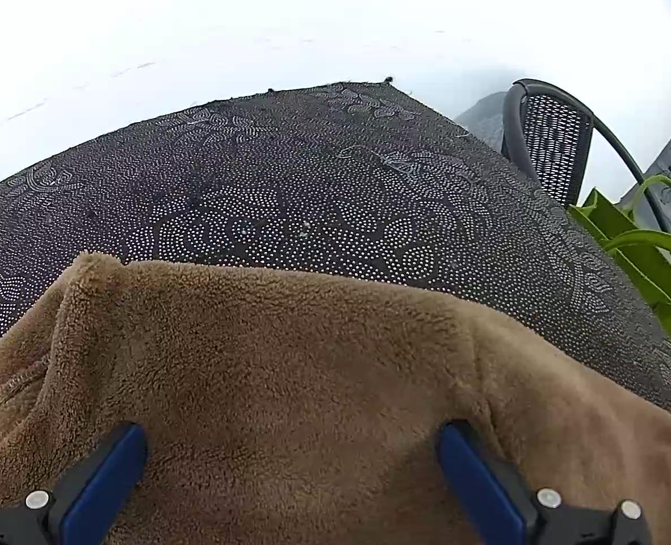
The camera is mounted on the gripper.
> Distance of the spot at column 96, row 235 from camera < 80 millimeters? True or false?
false
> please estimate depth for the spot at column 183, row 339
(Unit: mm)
124
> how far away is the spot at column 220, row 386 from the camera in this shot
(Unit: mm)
120
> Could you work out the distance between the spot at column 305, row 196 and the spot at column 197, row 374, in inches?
5
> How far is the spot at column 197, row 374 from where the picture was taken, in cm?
12
